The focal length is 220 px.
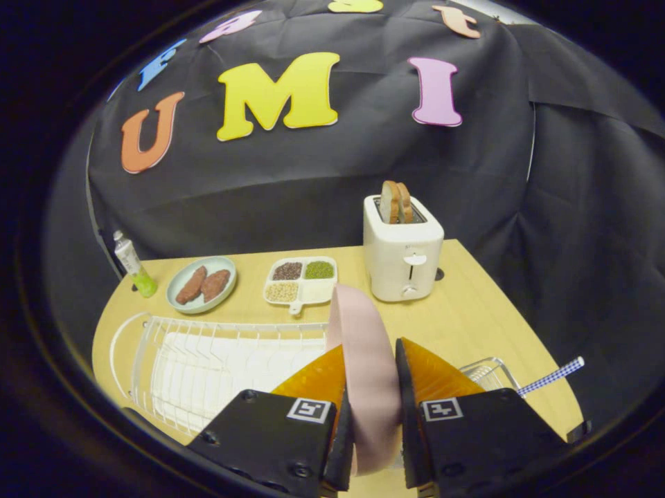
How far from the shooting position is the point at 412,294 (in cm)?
39.4

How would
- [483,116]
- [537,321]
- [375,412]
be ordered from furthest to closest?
1. [537,321]
2. [483,116]
3. [375,412]

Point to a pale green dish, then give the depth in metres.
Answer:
[201,283], 0.495 metres

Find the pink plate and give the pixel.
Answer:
(364, 360)

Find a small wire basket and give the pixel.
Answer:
(494, 373)

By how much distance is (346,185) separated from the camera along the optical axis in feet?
2.020

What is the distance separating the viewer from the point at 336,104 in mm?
481

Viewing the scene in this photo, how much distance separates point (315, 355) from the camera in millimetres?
327

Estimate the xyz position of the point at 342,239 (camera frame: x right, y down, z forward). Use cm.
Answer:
(3.1, -3.4, 70.8)

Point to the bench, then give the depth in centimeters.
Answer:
[476,311], 35.3 centimeters

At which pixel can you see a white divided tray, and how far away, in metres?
[302,280], 0.496 metres

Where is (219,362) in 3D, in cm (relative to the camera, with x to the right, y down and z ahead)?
(-22.1, 22.8, 31.4)

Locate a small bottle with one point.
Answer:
(134, 264)

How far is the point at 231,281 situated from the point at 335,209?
0.372 metres

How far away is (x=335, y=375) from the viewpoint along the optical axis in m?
0.098

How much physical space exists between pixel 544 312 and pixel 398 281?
0.711m

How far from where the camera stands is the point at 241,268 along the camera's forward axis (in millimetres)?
578

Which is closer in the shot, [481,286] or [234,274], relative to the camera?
[481,286]

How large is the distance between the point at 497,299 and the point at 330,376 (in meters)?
0.437

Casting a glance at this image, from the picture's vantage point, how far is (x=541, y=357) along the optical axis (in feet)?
0.697

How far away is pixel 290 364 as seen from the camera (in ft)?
1.023

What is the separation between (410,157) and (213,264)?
0.665m

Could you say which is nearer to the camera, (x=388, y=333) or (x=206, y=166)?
(x=388, y=333)
